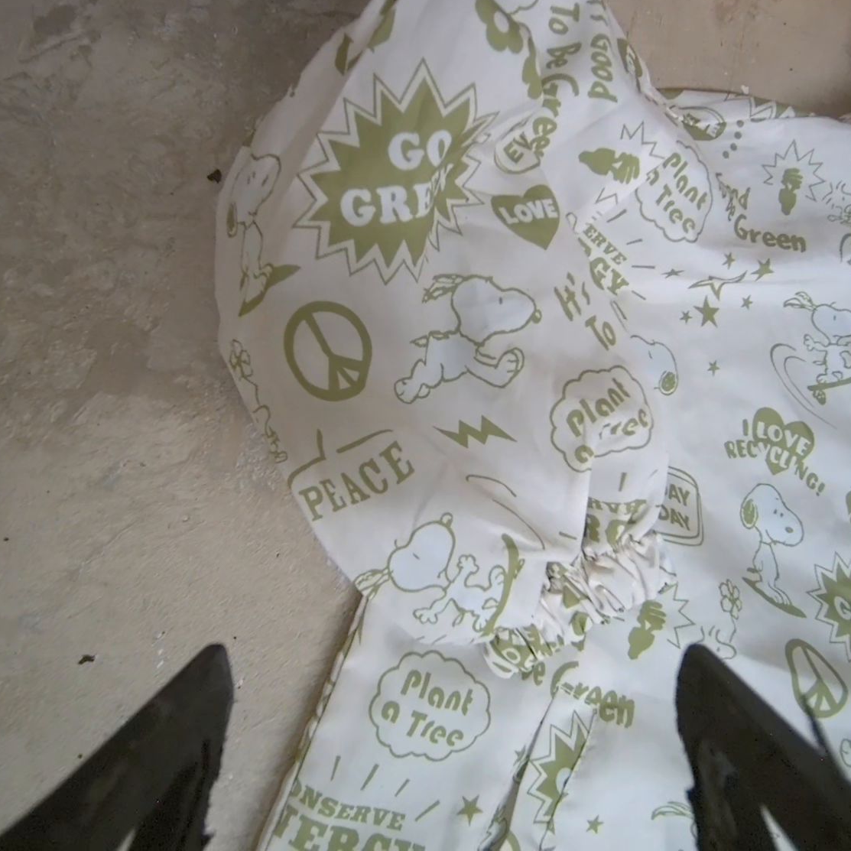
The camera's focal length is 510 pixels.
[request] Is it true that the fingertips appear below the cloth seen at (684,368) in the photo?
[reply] Yes.
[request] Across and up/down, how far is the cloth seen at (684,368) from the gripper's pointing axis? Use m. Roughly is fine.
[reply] 0.12 meters to the right, then 0.02 meters down.
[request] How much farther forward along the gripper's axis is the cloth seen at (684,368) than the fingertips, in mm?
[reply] 176 millimeters.
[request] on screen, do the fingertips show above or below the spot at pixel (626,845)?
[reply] Above.
